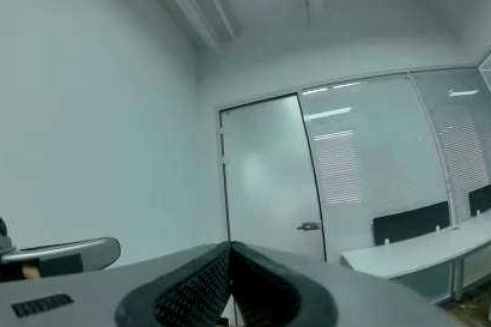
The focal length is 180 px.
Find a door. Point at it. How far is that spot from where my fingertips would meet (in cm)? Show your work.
Where the fingertips would meet: pixel (222, 235), depth ≈ 10.7 cm
Door: pixel (271, 181), depth ≈ 171.2 cm
Ahead = object depth − fingertip depth = 171.2 − 10.7 = 160.5 cm
Right of the fingertips ≈ 37.0 cm
Down from the fingertips ≈ 24.3 cm
Total distance = √(ahead² + right² + down²) = √(160.5² + 37.0² + 24.3²) = 166.5 cm
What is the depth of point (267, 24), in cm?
222.1
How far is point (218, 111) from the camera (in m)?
2.094
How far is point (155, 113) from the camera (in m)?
1.498
